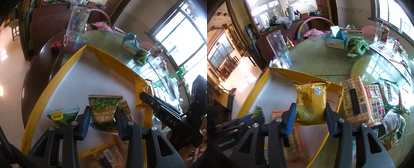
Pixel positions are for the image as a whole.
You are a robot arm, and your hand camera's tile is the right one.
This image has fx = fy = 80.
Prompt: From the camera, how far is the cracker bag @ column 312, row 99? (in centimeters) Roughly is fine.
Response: 12

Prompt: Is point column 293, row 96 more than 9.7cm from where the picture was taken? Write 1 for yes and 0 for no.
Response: 1

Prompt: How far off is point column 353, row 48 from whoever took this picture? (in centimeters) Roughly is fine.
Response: 24

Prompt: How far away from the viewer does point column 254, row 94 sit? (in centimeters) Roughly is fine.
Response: 20

